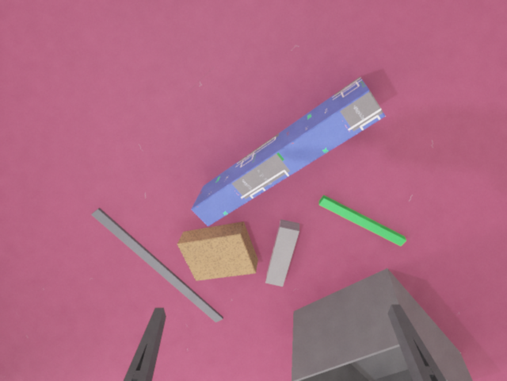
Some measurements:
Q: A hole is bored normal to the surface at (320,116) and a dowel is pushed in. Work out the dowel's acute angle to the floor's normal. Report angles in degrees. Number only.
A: 90
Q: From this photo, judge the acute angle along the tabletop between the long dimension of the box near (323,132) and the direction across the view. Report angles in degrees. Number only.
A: 39
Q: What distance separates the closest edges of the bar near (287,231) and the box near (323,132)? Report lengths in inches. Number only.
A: 2.1
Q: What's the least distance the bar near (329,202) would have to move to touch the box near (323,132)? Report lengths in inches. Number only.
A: 2.1
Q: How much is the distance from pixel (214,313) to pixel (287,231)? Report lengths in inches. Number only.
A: 6.8
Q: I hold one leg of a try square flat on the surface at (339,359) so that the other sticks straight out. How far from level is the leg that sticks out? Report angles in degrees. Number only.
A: 0
